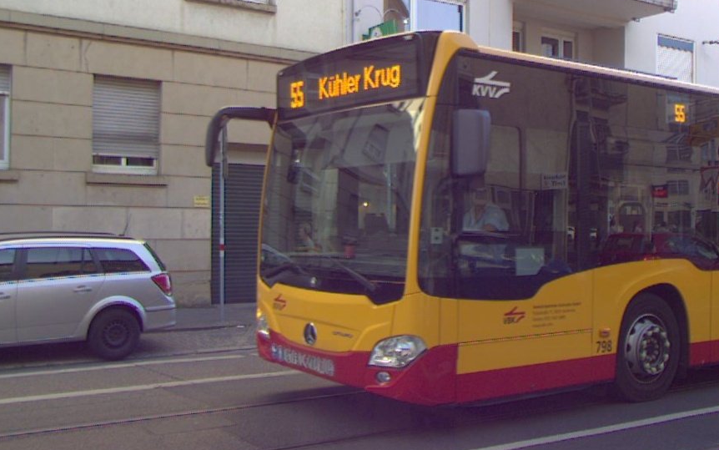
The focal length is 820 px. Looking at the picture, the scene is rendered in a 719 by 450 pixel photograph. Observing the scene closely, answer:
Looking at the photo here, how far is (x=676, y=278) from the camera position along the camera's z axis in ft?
24.3

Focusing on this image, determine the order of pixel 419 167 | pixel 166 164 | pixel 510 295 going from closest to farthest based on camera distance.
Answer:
pixel 510 295 → pixel 419 167 → pixel 166 164

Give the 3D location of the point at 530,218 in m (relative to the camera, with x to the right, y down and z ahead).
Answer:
(1.46, -0.05, 6.97)

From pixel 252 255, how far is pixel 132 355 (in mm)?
6017

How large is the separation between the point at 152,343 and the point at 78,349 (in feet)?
3.11

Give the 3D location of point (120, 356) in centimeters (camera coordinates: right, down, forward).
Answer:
(-293, 154, 1018)

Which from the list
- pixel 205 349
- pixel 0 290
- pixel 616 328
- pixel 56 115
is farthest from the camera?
pixel 56 115

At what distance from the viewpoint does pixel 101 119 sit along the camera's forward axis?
46.9 feet

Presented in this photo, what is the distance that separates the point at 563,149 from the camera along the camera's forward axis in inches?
254

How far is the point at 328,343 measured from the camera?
7518 mm

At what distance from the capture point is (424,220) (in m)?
7.19

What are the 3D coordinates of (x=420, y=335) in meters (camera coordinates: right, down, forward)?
(0.48, 0.83, 6.43)

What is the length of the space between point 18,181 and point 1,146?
0.65 metres

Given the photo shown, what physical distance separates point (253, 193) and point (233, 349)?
19.1 ft

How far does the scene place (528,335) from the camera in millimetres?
6265

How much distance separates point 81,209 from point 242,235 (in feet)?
10.4

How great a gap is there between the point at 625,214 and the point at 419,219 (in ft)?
5.74

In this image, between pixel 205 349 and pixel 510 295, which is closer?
pixel 510 295

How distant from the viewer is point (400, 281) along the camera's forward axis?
6662 millimetres

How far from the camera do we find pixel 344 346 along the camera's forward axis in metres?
7.30

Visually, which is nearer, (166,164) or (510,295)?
(510,295)

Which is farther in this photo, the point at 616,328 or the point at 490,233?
the point at 616,328

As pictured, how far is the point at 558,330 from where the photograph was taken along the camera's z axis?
6460 millimetres
